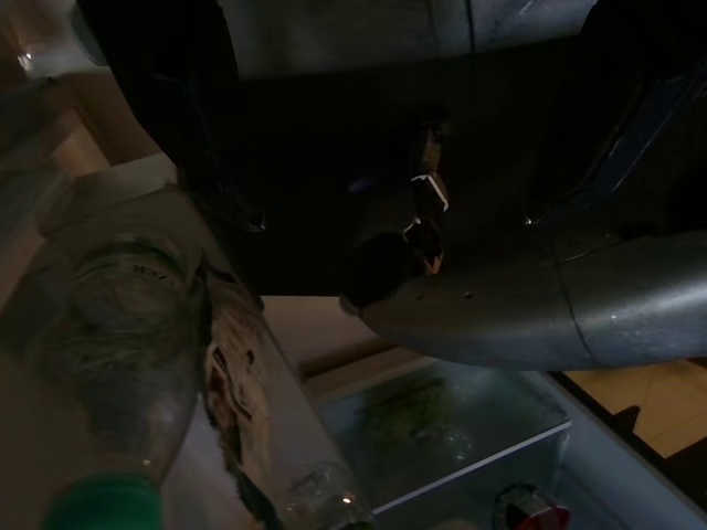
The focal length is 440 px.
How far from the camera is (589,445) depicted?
67.6cm

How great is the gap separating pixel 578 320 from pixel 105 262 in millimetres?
272

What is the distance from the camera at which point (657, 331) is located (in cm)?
25.2

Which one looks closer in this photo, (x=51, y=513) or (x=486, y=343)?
(x=51, y=513)

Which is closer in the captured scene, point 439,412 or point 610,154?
point 610,154

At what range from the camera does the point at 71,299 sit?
0.193 meters

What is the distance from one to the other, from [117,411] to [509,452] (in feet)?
2.101

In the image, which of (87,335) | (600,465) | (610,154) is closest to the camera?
(610,154)

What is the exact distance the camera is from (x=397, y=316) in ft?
1.296

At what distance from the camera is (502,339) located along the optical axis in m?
0.311

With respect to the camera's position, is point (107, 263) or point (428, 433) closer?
point (107, 263)

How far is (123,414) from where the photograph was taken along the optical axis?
6.23 inches

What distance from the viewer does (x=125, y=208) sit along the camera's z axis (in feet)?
0.854

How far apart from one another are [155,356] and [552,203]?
166 mm

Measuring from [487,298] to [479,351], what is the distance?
4.2 centimetres

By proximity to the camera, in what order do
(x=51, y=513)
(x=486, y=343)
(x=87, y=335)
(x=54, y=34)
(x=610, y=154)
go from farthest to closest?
(x=54, y=34) > (x=486, y=343) > (x=87, y=335) > (x=51, y=513) > (x=610, y=154)

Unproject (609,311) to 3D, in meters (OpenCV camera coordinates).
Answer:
(0.153, 0.022, 0.260)

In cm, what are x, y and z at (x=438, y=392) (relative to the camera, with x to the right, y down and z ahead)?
(15.5, 21.7, 80.2)

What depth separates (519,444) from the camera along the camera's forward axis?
66.9 cm

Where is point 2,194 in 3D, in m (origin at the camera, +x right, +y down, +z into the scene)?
(-0.185, -0.042, 0.227)

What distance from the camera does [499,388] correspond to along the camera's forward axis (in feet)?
2.629

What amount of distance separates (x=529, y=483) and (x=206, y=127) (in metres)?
0.811

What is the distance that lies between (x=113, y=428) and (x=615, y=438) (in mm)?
696
